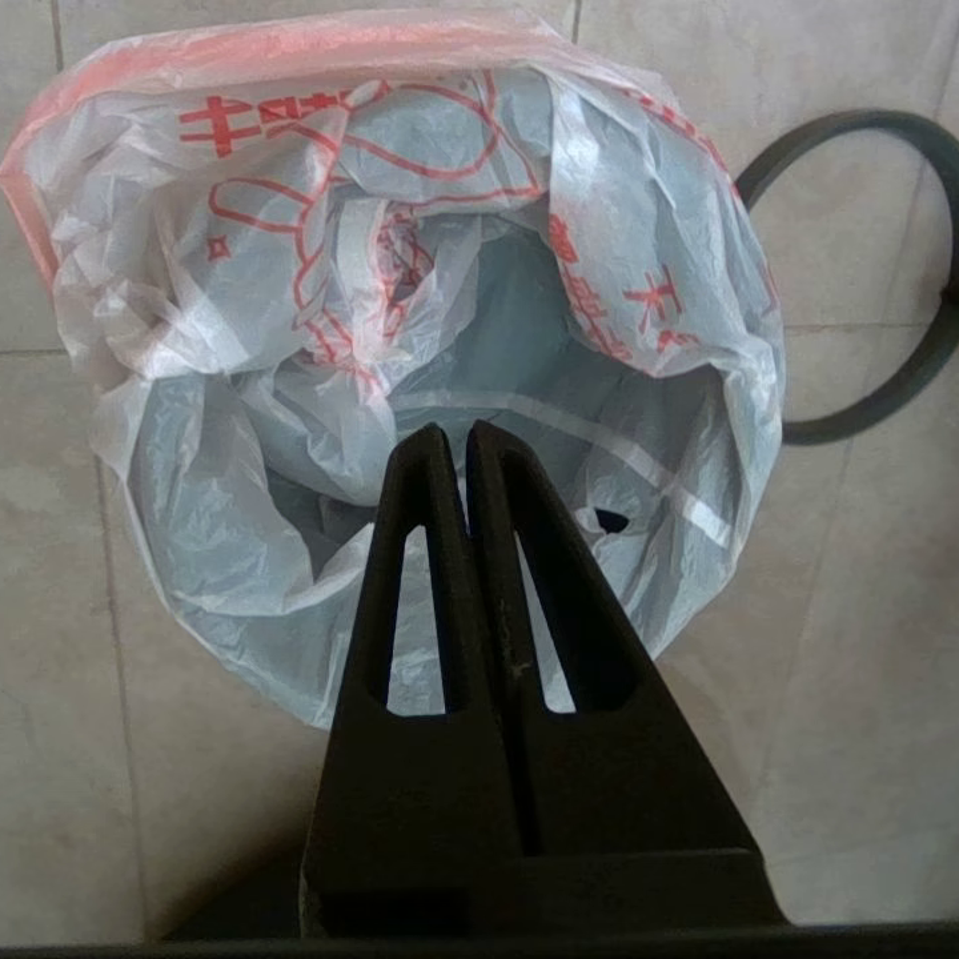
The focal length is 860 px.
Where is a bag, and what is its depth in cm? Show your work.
Position in the image: (277, 301)
Opposite edges: (96, 410), (765, 265)
Size in the image = √((765 - 96)² + (410 - 265)²) = 685 px
Physical size ≈ 23.6 cm
Distance from the camera = focal length × physical size / size in the image = 860 × 23.6 / 685 = 29.6 cm
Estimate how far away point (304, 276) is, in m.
0.271
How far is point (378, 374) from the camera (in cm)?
37.3
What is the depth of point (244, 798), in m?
0.698
